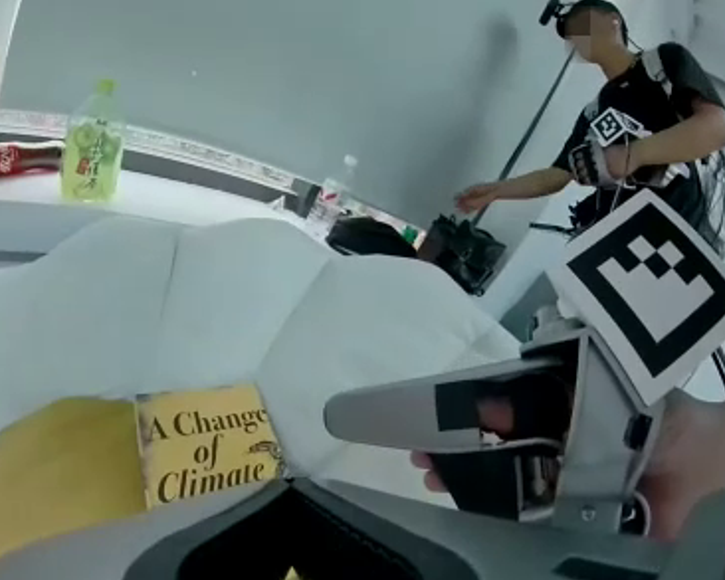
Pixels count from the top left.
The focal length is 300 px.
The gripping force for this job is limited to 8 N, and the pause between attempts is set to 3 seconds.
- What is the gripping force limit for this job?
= 8 N
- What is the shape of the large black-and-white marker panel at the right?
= Square
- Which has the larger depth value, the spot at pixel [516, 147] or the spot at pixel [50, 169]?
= spot at pixel [516, 147]
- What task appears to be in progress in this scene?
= Hand-held grippers appear to be in use for handling a book on a soft white surface.
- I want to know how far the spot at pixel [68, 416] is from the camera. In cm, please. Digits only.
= 21.1
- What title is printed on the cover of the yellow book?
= The title printed on the cover is "A Change of Climate".
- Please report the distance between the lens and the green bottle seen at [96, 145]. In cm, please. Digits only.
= 34.0
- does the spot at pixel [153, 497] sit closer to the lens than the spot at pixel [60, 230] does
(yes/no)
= Yes
